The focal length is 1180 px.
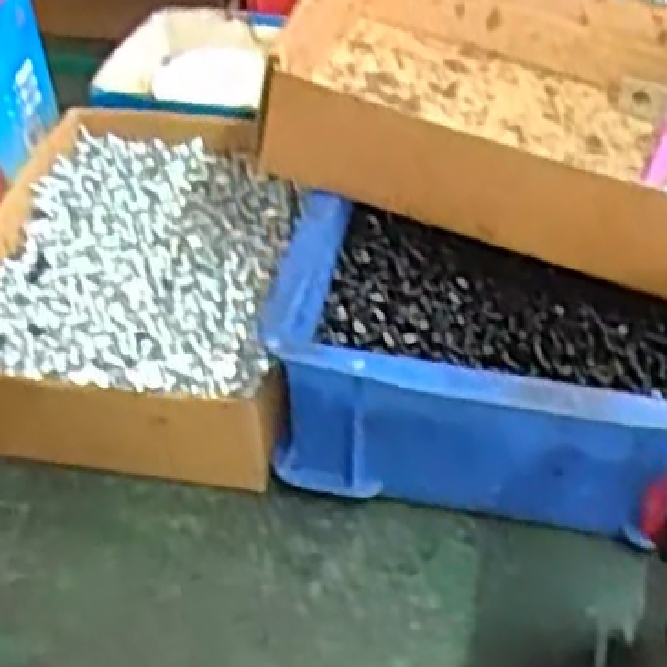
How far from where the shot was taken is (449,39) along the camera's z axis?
0.665m

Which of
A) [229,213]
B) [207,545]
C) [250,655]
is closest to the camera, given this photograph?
[250,655]

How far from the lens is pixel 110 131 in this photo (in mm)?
664

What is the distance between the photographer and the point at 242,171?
0.646 meters

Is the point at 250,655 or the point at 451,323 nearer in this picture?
the point at 250,655

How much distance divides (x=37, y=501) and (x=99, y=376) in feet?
0.217

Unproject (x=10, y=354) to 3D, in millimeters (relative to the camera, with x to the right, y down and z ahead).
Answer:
(-147, 10, 537)

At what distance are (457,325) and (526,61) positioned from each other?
19.5 centimetres

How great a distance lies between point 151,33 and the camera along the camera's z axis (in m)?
0.759

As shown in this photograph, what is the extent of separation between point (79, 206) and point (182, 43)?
188 millimetres

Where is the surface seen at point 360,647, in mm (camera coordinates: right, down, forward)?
(11, 124, 458)

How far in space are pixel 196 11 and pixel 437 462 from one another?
0.398 m

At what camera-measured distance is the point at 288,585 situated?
1.573 ft

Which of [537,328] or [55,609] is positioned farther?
[537,328]

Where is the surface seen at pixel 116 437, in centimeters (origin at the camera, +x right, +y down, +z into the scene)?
(-9.5, 4.5, 51.2)

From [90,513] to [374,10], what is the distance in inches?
12.69

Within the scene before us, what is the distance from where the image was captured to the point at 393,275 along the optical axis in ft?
1.822

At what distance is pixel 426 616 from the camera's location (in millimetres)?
468

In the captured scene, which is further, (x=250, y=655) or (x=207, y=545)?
(x=207, y=545)

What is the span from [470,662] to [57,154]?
35.2 cm

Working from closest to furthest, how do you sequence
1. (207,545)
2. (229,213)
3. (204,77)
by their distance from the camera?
(207,545)
(229,213)
(204,77)

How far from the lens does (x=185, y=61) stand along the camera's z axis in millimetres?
770

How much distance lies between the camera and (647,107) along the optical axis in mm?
641
